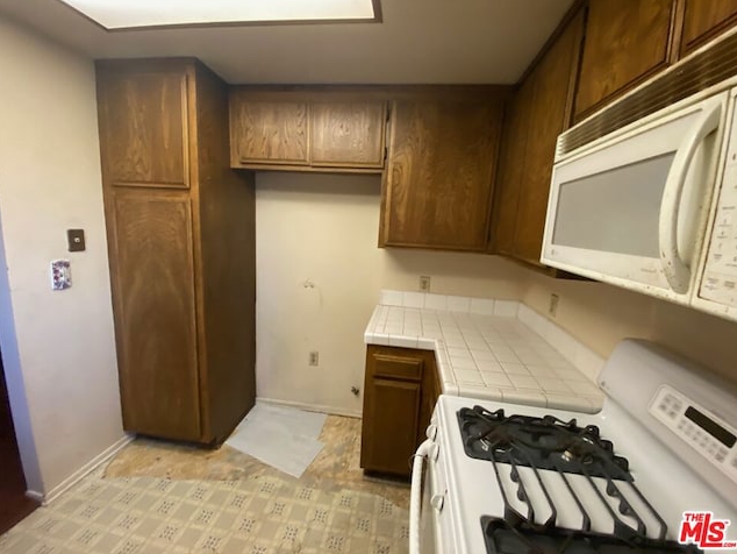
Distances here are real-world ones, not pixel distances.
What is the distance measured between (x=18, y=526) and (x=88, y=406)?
21.5 inches

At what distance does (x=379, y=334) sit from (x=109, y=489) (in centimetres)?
171

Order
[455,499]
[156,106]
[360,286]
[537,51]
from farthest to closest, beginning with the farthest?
[360,286] → [156,106] → [537,51] → [455,499]

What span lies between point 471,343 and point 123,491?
2050 millimetres

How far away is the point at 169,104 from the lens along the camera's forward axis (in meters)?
1.70

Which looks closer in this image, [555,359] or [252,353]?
[555,359]

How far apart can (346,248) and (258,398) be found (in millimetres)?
1448

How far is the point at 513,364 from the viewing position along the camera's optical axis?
1453mm

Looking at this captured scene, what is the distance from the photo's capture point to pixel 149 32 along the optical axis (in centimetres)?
145

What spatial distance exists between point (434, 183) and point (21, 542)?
8.68 feet

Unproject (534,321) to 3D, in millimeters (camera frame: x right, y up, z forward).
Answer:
(1003, -270, 1947)

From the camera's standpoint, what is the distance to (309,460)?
2064 mm

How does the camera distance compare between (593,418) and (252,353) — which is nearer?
(593,418)

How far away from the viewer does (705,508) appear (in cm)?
66

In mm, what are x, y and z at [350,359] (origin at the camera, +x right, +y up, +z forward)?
(-139, -637, 2510)

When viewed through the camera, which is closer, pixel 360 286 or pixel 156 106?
pixel 156 106

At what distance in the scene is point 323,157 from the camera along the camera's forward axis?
77.3 inches

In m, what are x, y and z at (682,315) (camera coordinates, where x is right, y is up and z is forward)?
(0.90, -0.11, 0.92)

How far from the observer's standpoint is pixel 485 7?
1.18 metres

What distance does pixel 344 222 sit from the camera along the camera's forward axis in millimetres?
2346

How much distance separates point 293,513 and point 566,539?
1.50 m

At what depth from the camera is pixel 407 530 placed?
1.64 meters

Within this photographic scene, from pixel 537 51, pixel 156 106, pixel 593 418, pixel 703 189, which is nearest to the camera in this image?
pixel 703 189
